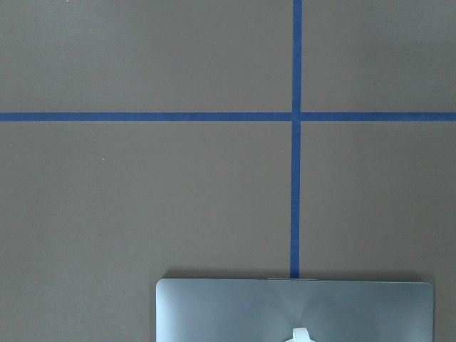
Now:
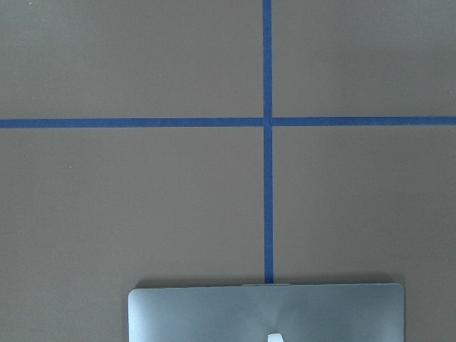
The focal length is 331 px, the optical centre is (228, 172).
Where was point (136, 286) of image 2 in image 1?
[164, 275]
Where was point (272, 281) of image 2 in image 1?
[298, 275]
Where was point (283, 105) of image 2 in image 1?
[313, 99]
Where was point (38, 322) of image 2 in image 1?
[70, 307]
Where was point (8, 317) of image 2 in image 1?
[43, 301]
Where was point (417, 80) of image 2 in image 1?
[451, 75]
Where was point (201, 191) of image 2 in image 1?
[229, 184]
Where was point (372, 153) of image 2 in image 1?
[403, 149]
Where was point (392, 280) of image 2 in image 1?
[422, 279]
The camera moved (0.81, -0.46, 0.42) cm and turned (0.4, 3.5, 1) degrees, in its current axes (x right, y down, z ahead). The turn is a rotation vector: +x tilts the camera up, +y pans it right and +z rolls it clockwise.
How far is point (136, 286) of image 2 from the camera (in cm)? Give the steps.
In image 1: (164, 275)
Lens distortion: small
Without the rotation = (164, 275) rotated by (-0.4, -3.5, -1) degrees = (144, 280)
Shift in x = 144 - 136 = 8 px, too small to triangulate
Depth ≈ 38.0 cm
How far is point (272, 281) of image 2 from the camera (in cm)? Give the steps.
In image 1: (298, 275)
Lens distortion: small
Without the rotation = (298, 275) rotated by (-0.4, -3.5, -1) degrees = (279, 275)
Shift in x = 279 - 272 = 7 px, too small to triangulate
Depth ≈ 38.2 cm
